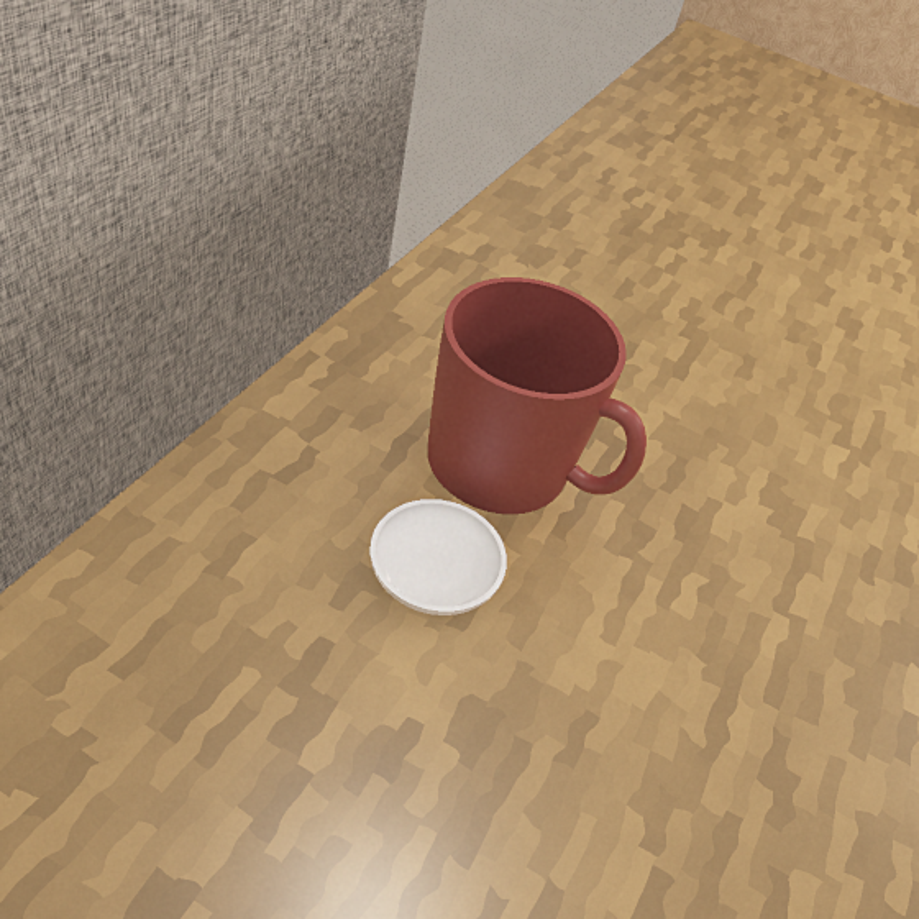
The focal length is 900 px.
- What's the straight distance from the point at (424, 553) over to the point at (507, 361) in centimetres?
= 12.7
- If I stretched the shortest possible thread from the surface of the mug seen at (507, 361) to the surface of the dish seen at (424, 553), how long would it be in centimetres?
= 1.1
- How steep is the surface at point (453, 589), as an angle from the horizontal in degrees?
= 0
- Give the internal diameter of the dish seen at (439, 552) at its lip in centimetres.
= 6.3
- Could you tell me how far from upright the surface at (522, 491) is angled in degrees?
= 4
